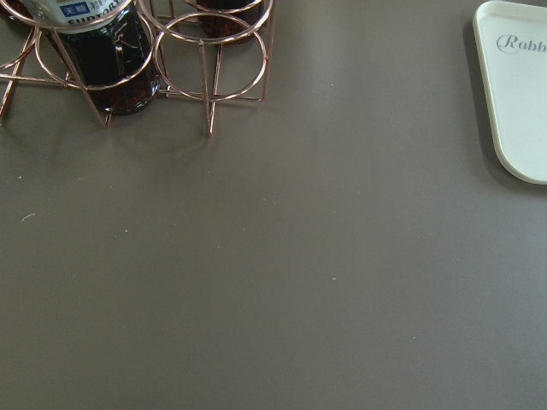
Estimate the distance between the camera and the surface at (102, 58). Approximately 0.277 metres
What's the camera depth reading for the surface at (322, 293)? Approximately 0.313 metres
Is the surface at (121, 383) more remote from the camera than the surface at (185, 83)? No
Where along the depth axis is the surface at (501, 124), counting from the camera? Approximately 0.388 metres
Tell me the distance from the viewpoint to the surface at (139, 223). Approximately 0.317 metres
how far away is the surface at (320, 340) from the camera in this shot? Approximately 0.300 metres
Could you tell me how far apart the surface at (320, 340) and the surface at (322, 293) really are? Approximately 0.035 metres
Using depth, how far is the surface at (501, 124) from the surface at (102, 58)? Approximately 0.360 metres
